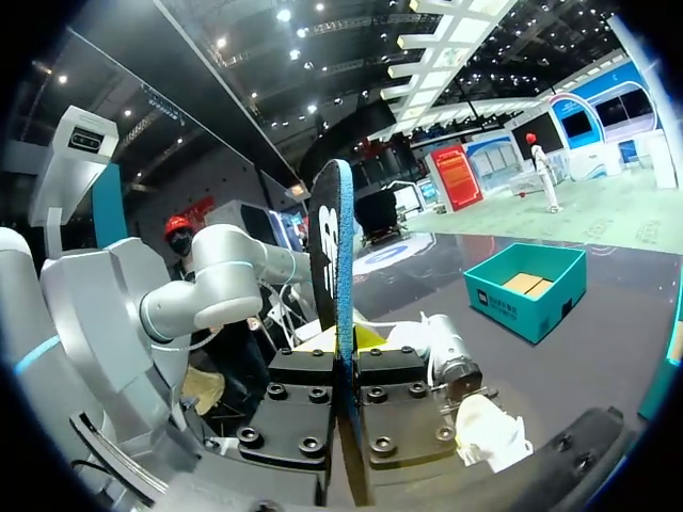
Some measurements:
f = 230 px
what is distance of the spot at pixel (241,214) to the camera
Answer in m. The depth is 5.121 metres.
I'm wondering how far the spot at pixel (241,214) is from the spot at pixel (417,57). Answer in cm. Estimated: 661.9 centimetres.
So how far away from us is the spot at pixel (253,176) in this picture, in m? I'd estimate 7.209 metres.
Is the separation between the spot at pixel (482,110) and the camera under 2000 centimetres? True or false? True.
